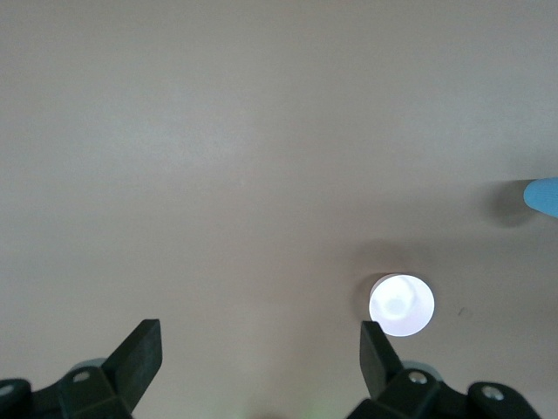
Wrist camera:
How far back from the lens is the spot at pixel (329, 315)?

Approx. 66.3 centimetres

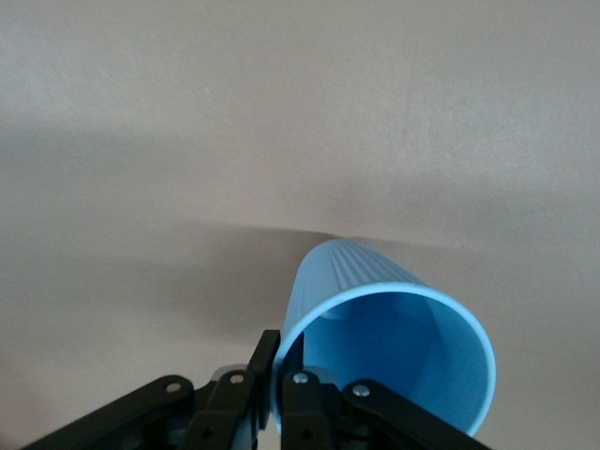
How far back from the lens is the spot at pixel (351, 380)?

Approx. 18.5 centimetres

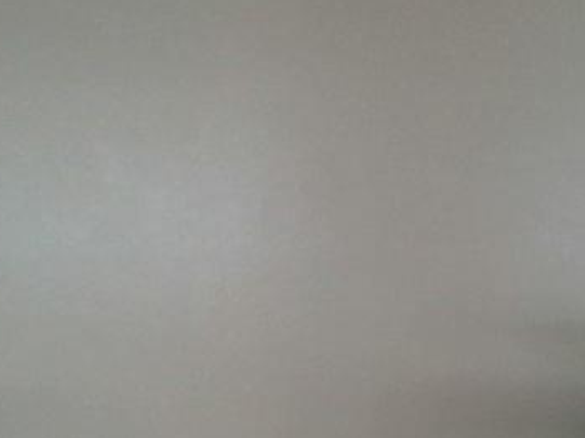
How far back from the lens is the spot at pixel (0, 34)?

Approx. 67.2 centimetres

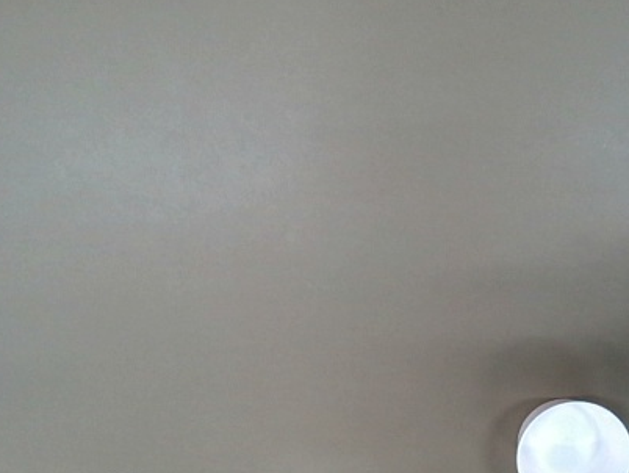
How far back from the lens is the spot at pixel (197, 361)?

Approx. 66.2 centimetres

